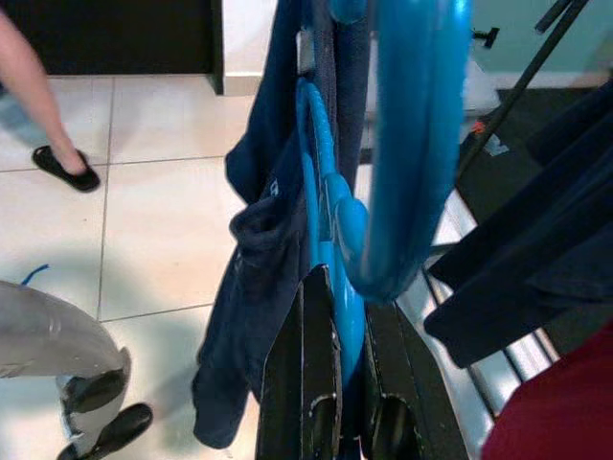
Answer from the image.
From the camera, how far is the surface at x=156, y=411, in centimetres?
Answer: That's 80.8 cm.
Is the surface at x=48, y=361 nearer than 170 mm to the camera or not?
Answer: Nope.
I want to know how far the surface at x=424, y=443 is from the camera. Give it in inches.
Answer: It's roughly 2.4 in from the lens.
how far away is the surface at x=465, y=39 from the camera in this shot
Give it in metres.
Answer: I'd estimate 0.045 m.
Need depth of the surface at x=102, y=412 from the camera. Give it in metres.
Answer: Estimated at 0.549 m.
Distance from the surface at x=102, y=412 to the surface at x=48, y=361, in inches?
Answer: About 7.0 in.
